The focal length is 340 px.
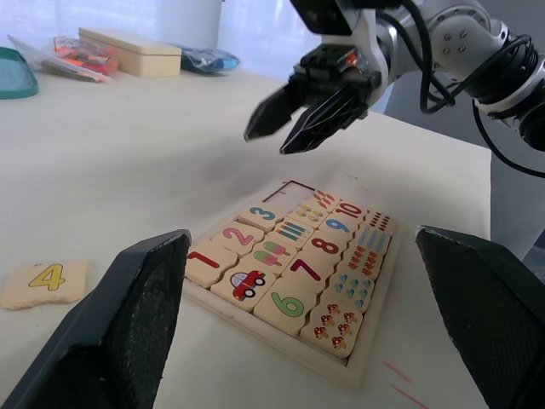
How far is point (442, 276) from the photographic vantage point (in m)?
0.090

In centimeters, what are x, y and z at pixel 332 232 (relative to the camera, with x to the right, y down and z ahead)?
(4.8, 2.4, 27.4)

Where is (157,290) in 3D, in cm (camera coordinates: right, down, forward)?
(-2.6, 2.0, 7.5)

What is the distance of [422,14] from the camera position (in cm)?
28.1

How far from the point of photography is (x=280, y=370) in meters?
0.160

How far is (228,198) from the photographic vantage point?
29.7 centimetres

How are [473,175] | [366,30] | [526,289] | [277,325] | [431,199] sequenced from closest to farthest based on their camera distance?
[526,289] < [277,325] < [366,30] < [431,199] < [473,175]

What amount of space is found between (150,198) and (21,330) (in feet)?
0.448

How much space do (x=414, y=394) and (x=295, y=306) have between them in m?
0.073

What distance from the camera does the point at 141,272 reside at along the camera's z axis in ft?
0.221

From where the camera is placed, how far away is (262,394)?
0.149 m

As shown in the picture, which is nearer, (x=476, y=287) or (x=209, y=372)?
(x=476, y=287)

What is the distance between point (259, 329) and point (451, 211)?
0.970ft

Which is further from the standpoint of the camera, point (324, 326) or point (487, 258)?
point (324, 326)

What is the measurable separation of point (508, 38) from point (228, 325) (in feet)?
1.073

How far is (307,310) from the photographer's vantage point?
19.2 cm

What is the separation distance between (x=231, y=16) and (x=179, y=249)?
1.261 metres

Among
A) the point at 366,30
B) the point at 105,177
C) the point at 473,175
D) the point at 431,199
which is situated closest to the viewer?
the point at 366,30

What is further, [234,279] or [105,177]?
[105,177]

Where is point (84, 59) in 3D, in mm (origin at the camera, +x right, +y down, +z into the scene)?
(-326, -247, 573)

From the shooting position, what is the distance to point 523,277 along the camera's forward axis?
0.066 metres

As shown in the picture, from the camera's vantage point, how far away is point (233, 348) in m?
0.165

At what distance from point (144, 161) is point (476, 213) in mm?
373
